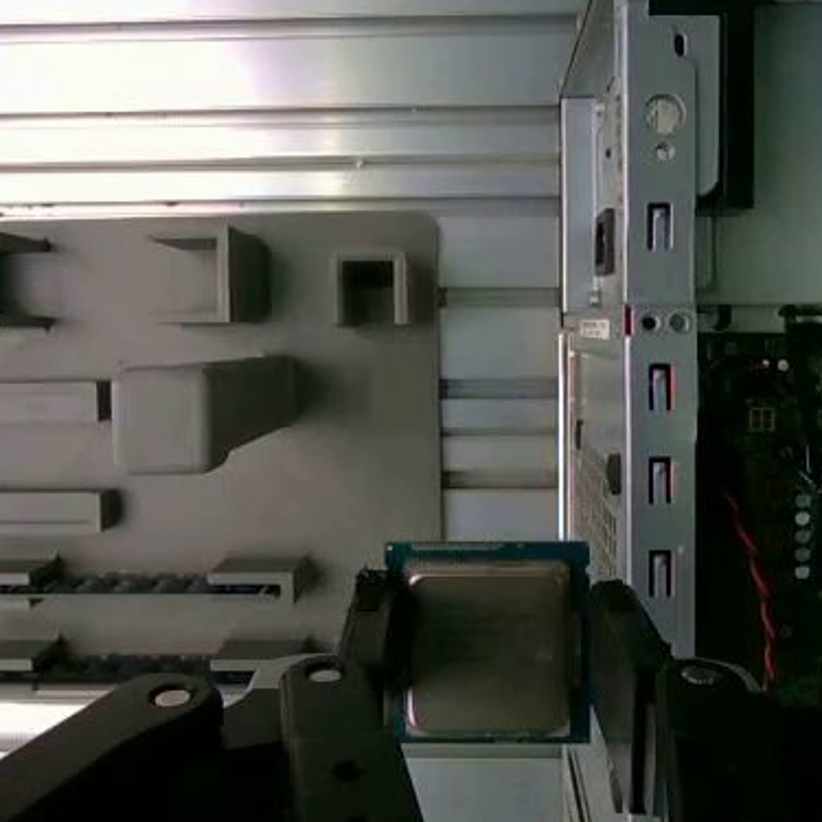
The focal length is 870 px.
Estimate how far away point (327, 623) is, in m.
0.375
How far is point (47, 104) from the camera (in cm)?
38.5
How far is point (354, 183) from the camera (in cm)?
38.1
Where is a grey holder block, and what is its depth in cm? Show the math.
Pixel: (180, 415)
Endpoints: (201, 364), (210, 469)
Span in pixels = sqrt((210 - 201)**2 + (469 - 364)**2) = 105 px
Actual span ~ 2.9 cm
Distance = focal length * actual span / span in pixels = 870 * 2.9 / 105 = 24.0 cm
